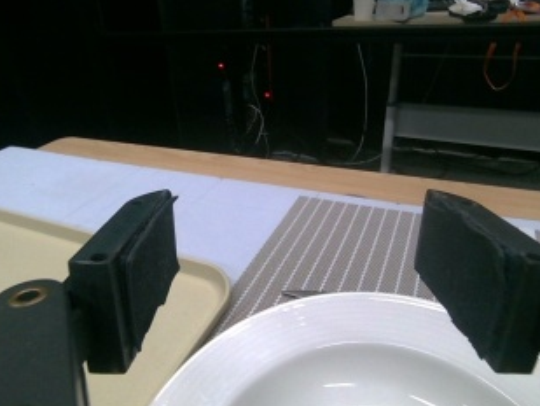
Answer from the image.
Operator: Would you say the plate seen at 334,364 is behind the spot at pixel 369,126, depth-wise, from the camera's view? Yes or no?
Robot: no
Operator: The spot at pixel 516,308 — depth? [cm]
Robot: 6.8 cm
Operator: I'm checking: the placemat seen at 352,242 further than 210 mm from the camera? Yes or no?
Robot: yes
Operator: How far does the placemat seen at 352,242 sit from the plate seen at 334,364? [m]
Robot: 0.135 m
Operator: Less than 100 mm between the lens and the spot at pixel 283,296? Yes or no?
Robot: no
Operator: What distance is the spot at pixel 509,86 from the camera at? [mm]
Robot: 1360 mm
